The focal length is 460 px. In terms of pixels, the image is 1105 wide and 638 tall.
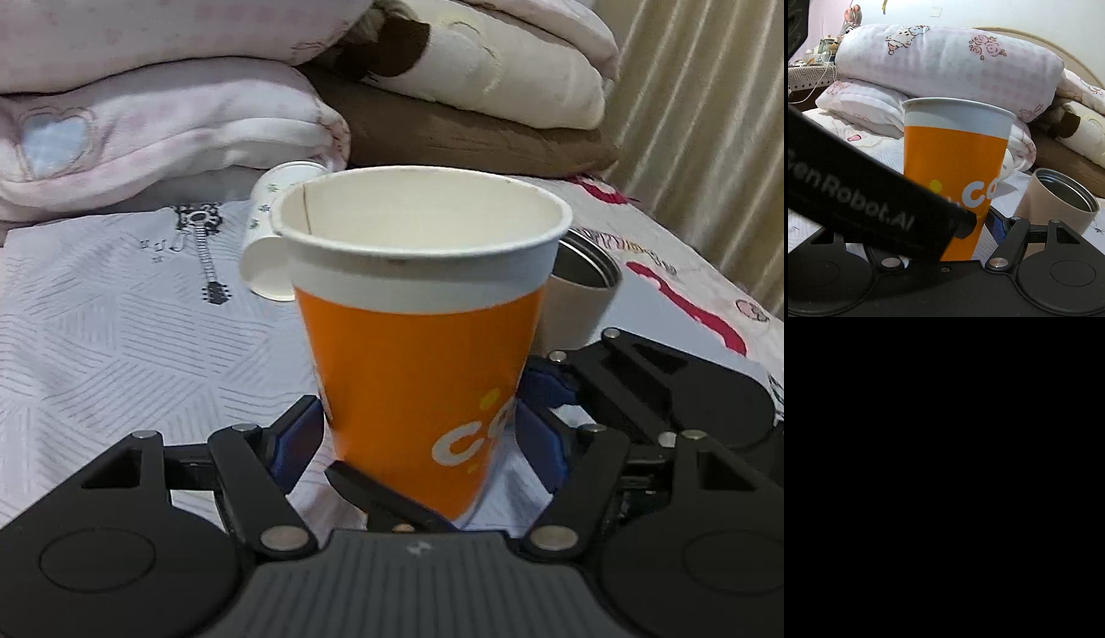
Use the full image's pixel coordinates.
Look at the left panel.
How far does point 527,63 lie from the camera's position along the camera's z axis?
0.57m

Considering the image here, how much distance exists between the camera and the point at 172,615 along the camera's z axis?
1.72 inches

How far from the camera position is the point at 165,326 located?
246mm

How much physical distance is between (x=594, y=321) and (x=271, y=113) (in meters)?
0.29

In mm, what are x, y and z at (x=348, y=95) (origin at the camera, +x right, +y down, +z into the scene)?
(-55, -270, 509)

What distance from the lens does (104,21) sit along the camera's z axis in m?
0.22

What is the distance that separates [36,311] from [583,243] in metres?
0.33

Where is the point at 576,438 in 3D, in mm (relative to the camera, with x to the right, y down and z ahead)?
(44, 29, 101)

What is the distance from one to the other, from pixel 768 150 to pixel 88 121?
1.21m

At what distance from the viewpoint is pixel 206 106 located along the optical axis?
30.5 cm

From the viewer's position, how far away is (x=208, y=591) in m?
0.05

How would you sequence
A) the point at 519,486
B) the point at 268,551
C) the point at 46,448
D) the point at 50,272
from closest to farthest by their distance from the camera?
the point at 268,551
the point at 46,448
the point at 519,486
the point at 50,272

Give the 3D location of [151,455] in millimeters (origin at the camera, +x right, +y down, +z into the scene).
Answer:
(-51, 29, 85)

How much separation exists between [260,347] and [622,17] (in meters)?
1.39

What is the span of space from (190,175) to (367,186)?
24.4 cm

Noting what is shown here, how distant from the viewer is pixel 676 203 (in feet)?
3.37

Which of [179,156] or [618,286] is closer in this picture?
[618,286]

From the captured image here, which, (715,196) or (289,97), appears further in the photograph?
(715,196)

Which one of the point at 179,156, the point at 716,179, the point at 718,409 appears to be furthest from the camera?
the point at 716,179

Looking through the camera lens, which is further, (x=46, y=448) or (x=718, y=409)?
(x=46, y=448)

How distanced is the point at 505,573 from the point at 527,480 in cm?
18.5

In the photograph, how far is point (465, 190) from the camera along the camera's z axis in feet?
0.50

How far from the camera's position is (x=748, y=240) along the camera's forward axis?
2.639ft
